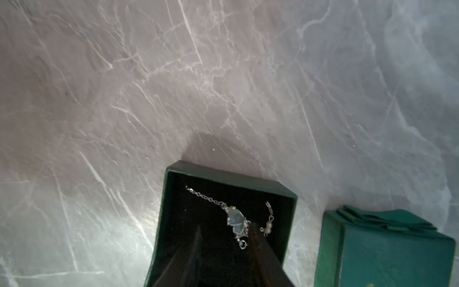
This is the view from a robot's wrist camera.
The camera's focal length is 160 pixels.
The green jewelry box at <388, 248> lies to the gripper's right.
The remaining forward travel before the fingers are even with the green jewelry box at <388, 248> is 0.3 in.
